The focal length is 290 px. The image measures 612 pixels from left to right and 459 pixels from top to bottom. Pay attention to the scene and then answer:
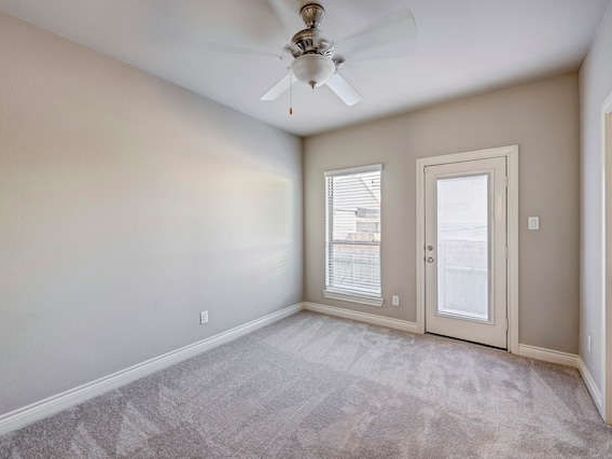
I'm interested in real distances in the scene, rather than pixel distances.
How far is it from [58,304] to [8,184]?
2.80 ft

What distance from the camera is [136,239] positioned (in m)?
2.56

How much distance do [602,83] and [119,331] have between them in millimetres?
4012

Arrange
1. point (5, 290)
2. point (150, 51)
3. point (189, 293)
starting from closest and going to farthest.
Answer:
1. point (5, 290)
2. point (150, 51)
3. point (189, 293)

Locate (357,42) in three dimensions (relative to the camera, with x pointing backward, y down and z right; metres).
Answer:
(-1.94, -1.26, 0.35)

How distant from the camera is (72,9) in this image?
6.15 ft

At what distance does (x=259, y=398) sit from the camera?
221 cm

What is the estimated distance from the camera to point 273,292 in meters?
3.89

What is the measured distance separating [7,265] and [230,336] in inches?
77.8

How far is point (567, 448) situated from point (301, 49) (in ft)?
9.54

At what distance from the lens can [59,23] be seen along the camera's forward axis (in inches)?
79.5

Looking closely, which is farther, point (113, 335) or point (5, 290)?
point (113, 335)

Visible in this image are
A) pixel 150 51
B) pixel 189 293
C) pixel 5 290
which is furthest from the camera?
pixel 189 293

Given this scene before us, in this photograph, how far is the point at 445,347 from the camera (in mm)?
2960

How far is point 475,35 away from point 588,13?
648 mm

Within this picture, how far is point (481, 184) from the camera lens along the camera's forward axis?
2952 mm

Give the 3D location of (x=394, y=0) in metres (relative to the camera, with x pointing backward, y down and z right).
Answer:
(-1.72, -1.38, 0.54)

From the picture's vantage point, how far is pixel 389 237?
3.63 m

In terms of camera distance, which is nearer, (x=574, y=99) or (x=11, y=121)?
(x=11, y=121)

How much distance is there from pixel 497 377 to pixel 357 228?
2.21 metres

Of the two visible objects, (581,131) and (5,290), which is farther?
(581,131)

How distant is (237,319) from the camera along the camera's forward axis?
3414 millimetres

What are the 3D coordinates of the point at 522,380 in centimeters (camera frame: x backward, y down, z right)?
(-229, 125, 178)
